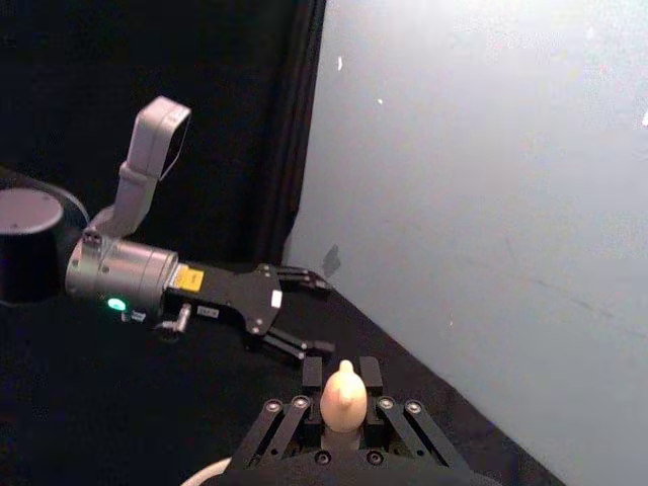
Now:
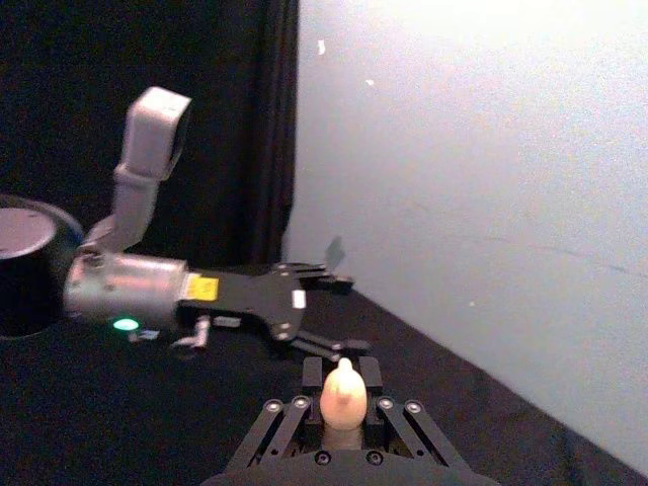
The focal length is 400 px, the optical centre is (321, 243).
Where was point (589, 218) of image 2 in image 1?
[560, 252]
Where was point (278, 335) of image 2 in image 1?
[252, 329]
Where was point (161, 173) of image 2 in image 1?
[159, 174]
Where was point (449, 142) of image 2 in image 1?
[443, 167]
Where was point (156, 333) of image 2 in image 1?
[144, 316]
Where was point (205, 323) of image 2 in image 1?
[186, 310]
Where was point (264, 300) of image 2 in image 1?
[243, 295]
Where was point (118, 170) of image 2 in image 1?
[123, 167]
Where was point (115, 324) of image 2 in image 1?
[108, 303]
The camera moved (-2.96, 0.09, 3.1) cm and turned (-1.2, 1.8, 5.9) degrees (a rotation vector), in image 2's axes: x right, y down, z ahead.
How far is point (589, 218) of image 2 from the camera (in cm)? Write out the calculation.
Match in image 1: (560, 252)
Lens distortion: small
Without the rotation = (560, 252) rotated by (1.2, -1.8, -5.9) degrees = (543, 220)
Disparity in x = 543 - 589 = -46 px
Pixels from centre = 543 - 321 = 222 px
Depth = (focal length * move right - pixels from centre * move ahead) / disparity = (400 * (-2.96) - 222 * 3.1) / (-46) = (-1184 - 688.2) / (-46) = -1872.2 / (-46) = 40.7 cm
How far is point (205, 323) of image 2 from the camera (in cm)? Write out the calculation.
Match in image 1: (186, 310)
Lens distortion: small
Without the rotation = (186, 310) rotated by (1.2, -1.8, -5.9) degrees = (180, 316)
Disparity in x = 180 - 205 = -25 px
Pixels from centre = 180 - 321 = -141 px
Depth = (focal length * move right - pixels from centre * move ahead) / disparity = (400 * (-2.96) - (-141) * 3.1) / (-25) = (-1184 - (-437.1)) / (-25) = -746.9 / (-25) = 29.9 cm
